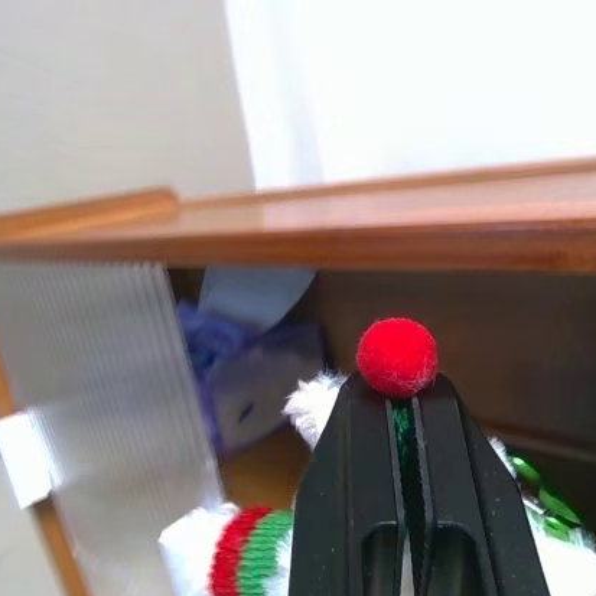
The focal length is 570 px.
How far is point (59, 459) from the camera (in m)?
0.355
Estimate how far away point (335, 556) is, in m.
0.066
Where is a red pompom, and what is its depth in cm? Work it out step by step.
Position in the image: (399, 357)
Endpoints: (357, 357), (436, 357)
Size in pixels = 436 - 357 = 79 px
Physical size ~ 1.3 cm
Depth = focal length * physical size / size in pixels = 570 * 1.3 / 79 = 9.4 cm
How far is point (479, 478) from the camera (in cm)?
7.5
